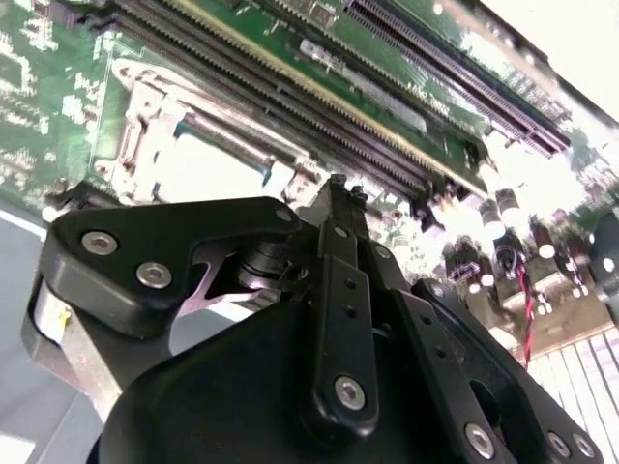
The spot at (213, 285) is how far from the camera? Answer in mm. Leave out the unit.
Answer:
104
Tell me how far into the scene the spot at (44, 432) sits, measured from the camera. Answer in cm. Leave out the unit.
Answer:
16.6
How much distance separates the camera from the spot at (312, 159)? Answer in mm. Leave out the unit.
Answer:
159
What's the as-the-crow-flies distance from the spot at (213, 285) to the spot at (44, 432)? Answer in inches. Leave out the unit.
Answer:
5.2
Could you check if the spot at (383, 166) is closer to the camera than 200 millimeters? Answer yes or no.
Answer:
yes
